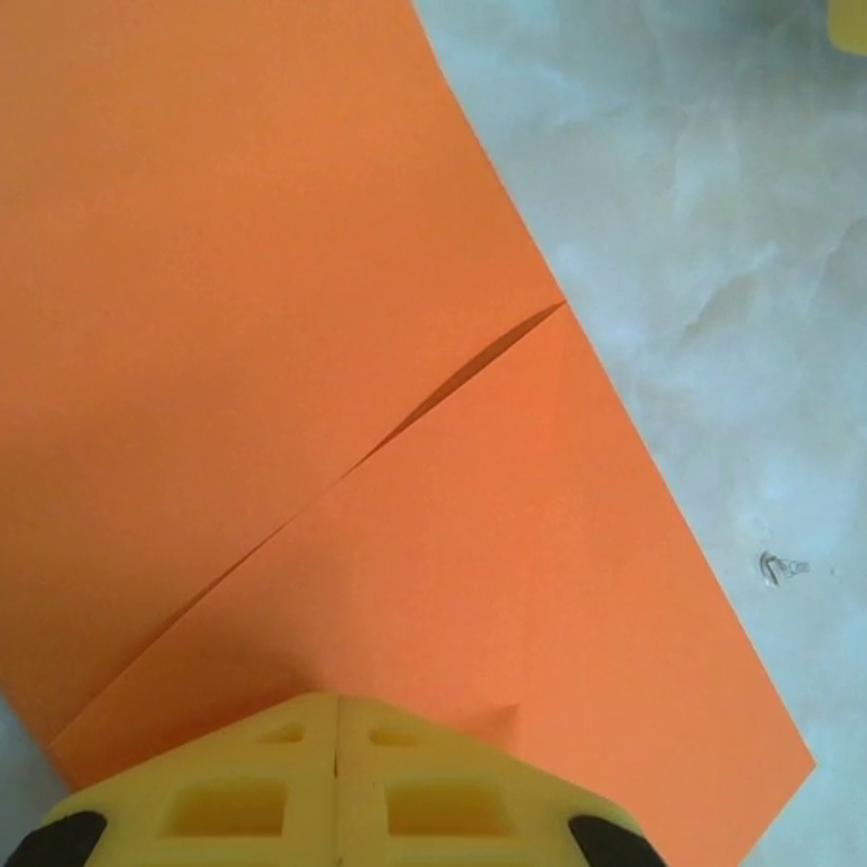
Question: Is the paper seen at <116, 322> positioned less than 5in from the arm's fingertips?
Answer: yep

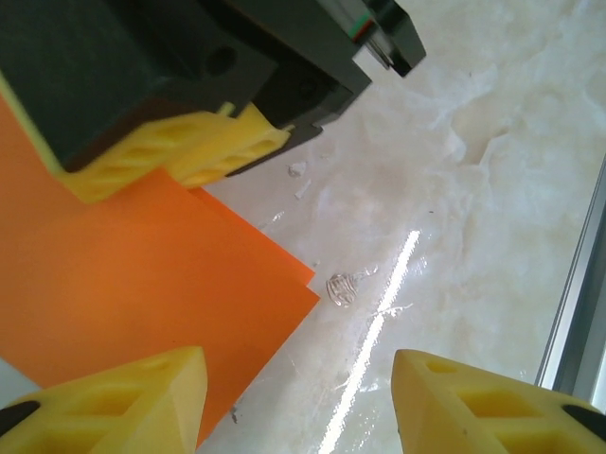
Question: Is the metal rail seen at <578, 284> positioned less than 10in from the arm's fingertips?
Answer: yep

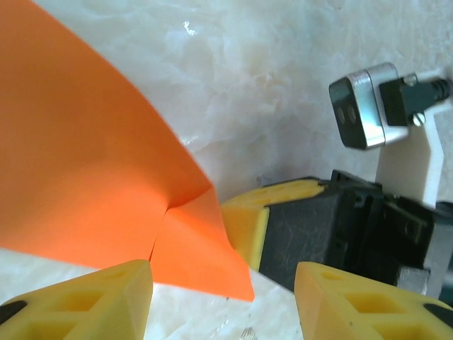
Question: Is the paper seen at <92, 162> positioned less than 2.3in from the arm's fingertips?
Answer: nope

